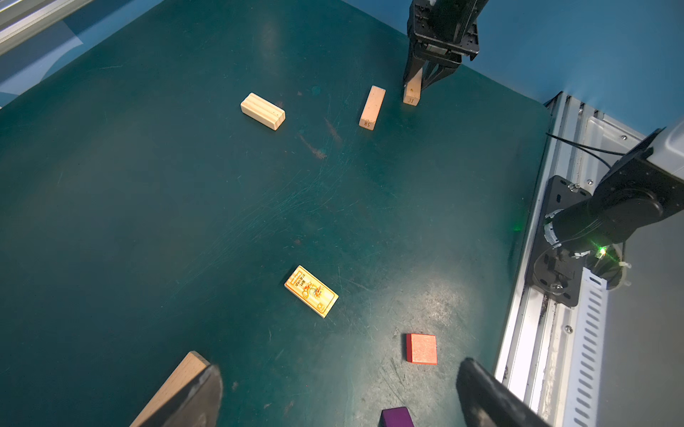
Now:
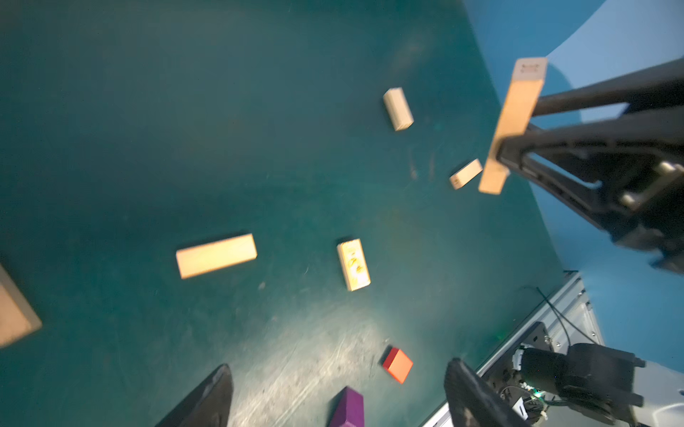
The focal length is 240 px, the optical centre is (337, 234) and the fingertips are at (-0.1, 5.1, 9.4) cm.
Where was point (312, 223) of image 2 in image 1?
[248, 287]
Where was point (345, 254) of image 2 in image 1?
[295, 289]
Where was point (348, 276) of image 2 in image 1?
[312, 306]
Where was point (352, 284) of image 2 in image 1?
[321, 311]
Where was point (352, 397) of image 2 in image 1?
[393, 418]
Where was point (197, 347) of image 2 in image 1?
out of view
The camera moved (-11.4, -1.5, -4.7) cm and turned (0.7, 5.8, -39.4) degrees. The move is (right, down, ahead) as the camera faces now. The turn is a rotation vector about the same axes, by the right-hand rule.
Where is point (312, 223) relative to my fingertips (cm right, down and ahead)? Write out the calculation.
In image 1: (248, 287)
Lens distortion: small
Without the rotation = (248, 287) rotated by (-0.7, -5.8, 39.4) degrees = (205, 212)
Shift in x = 205 - 312 = -107 px
Pixels from centre = 205 - 337 = -132 px
Depth = (focal length · move right - pixels from centre · move ahead) / shift = (240 · (-11.4) - (-132) · (-4.7)) / (-107) = (-2736 - 620.4) / (-107) = -3356.4 / (-107) = 31.4 cm
Right of the camera ≈ -3.2 cm
Down from the camera ≈ -1.3 cm
Offset = (right, down, depth) - fingertips = (-3.2, -1.3, 31.4) - (-0.1, 5.1, 9.4) = (-3.1, -6.4, 22.0) cm
Between the fingers? no
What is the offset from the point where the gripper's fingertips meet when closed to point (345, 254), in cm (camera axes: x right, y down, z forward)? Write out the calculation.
In image 1: (295, 289)
Lens distortion: small
Without the rotation = (295, 289) rotated by (-0.7, -5.8, 39.4) degrees = (244, 245)
Shift in x = 244 - 345 = -101 px
Pixels from centre = 244 - 337 = -93 px
Depth = (focal length · move right - pixels from centre · move ahead) / shift = (240 · (-11.4) - (-93) · (-4.7)) / (-101) = (-2736 - 437.1) / (-101) = -3173.1 / (-101) = 31.4 cm
Right of the camera = (x - centre x) · depth / focal length = (345 - 337) · 31.4 / 240 = 1.0 cm
Down from the camera = (y - centre y) · depth / focal length = (254 - 234) · 31.4 / 240 = 2.6 cm
Offset = (right, down, depth) - fingertips = (1.0, 2.6, 31.4) - (-0.1, 5.1, 9.4) = (1.1, -2.5, 22.0) cm
Between the fingers? no
